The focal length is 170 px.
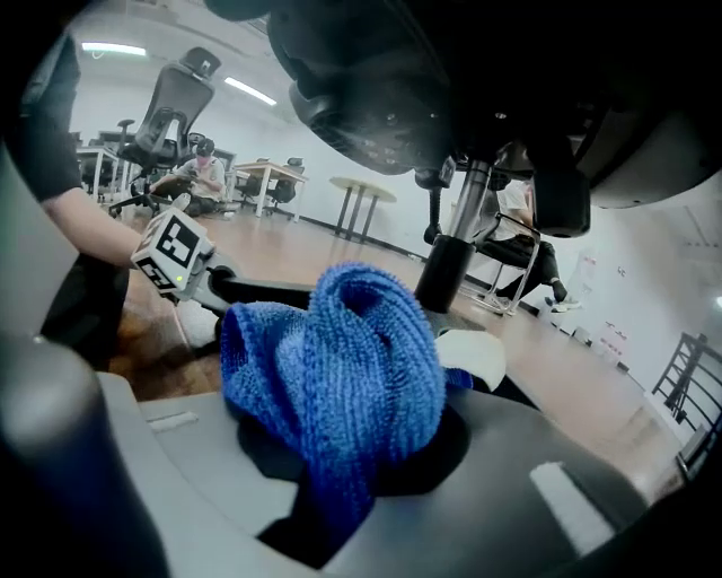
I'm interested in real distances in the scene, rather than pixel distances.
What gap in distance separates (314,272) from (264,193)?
2067 millimetres

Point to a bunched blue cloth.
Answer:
[340, 362]

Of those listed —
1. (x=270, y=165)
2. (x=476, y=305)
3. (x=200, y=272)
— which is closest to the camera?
(x=200, y=272)

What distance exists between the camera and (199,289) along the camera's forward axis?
0.197 meters

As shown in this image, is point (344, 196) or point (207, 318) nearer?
point (207, 318)

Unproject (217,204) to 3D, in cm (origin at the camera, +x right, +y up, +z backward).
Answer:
(-161.6, 92.8, -153.7)

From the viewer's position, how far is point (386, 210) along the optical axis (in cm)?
253.1

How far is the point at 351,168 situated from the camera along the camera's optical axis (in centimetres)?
257.6

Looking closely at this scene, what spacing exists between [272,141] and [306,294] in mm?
4657

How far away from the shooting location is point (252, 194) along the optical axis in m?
2.955

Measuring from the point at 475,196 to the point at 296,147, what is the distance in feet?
13.347

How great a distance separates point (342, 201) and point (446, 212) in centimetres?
167.0

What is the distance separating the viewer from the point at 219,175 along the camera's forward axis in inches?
55.18

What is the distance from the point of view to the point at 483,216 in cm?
114.9

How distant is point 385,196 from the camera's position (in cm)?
223.5

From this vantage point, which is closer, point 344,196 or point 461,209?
point 461,209

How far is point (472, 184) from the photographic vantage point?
156 mm

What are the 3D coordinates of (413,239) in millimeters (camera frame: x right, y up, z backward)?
(856, 693, -2495)
